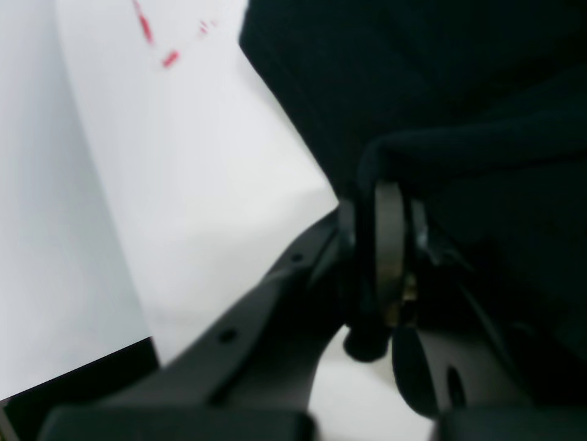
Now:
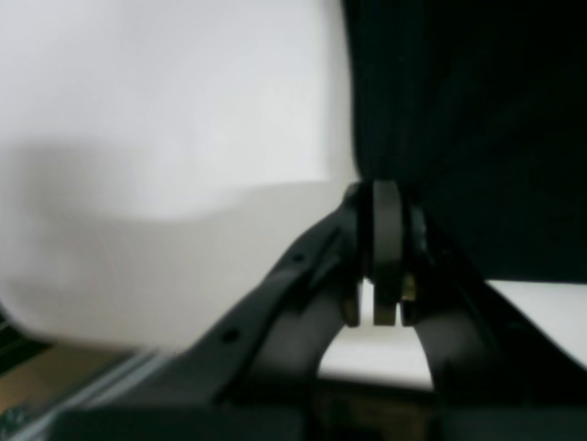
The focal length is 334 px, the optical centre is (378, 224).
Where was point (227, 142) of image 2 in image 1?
[328, 392]
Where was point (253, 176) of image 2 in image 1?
[346, 412]
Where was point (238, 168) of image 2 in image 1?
[336, 407]
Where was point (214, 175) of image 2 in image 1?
[324, 410]
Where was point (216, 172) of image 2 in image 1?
[325, 408]
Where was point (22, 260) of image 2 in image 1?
out of view
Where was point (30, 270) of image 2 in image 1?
out of view
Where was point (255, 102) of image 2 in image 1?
[338, 372]
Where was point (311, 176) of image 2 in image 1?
[377, 415]
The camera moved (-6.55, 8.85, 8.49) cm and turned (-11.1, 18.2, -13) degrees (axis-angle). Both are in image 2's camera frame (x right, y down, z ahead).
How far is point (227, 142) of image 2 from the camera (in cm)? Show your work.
Match in image 1: (328, 392)
Lens distortion: small
With the camera's turn undone = (328, 392) rotated by (11.1, -18.2, 13) degrees = (186, 304)
Parallax in y = 304 - 142 = 162 px
Pixels from centre = 304 - 224 = 80 px
Depth = (focal length * move down - pixels from centre * move ahead) / parallax = (334 * 8.85 - 80 * 8.49) / 162 = (2955.9 - 679.2) / 162 = 2276.7 / 162 = 14.1 cm
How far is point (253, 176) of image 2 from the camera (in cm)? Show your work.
Match in image 1: (346, 412)
Lens distortion: small
With the camera's turn undone = (346, 412) rotated by (11.1, -18.2, 13) degrees = (203, 325)
Parallax in y = 325 - 176 = 149 px
Pixels from centre = 325 - 224 = 101 px
Depth = (focal length * move down - pixels from centre * move ahead) / parallax = (334 * 8.85 - 101 * 8.49) / 149 = (2955.9 - 857.49) / 149 = 2098.41 / 149 = 14.1 cm
